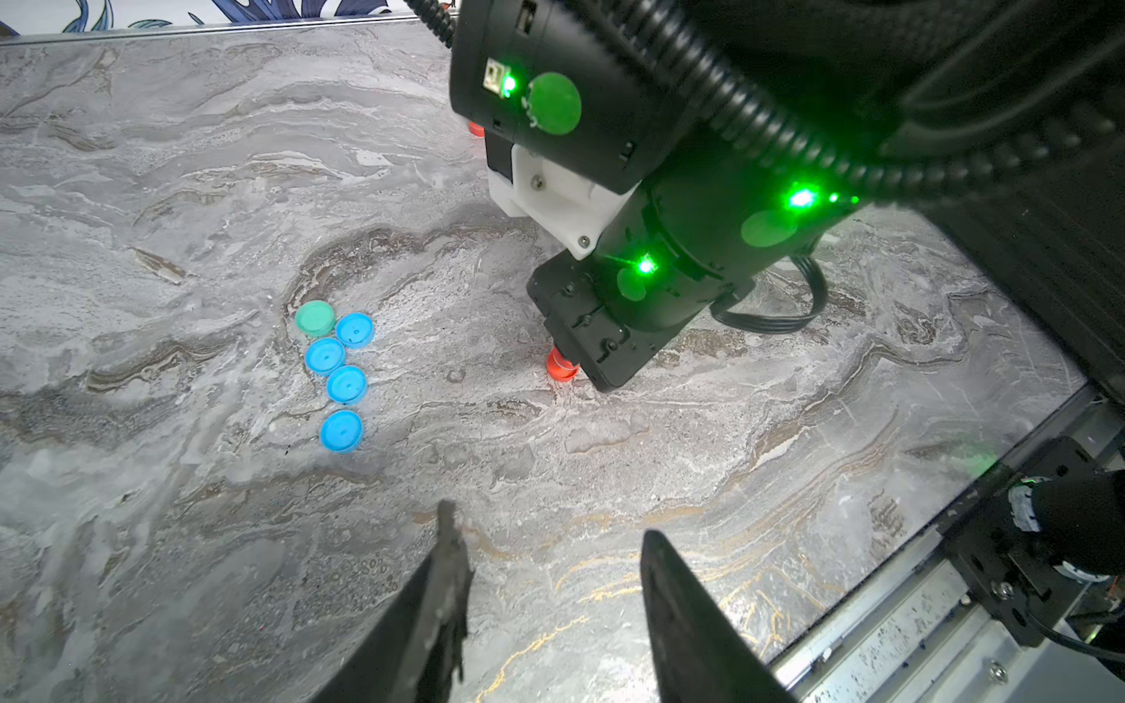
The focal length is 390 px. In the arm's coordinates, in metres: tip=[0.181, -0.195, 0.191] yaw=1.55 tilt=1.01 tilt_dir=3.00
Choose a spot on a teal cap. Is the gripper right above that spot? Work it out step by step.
Teal cap: pixel (314, 317)
Spot straight below the gripper: (501, 567)
Gap right in the picture: about -0.152 m
Gap up in the picture: about 0.155 m
Picture right, in the arm's axes = (cos(yaw), sin(yaw)) = (cos(1.55), sin(1.55)) = (0.021, 1.000)
Picture up, in the arm's axes = (-sin(yaw), cos(yaw)) = (-1.000, 0.021)
Move = gap right * picture right + gap up * picture up = -0.152 * (0.021, 1.000) + 0.155 * (-1.000, 0.021) = (-0.158, -0.149) m
Target = tip + move = (0.181, -0.195) + (-0.158, -0.149) = (0.023, -0.344) m
Distance to move = sqrt((-0.158)^2 + (-0.149)^2) = 0.217 m
Lined up (within 0.02 m)? 0.217 >= 0.02, so no
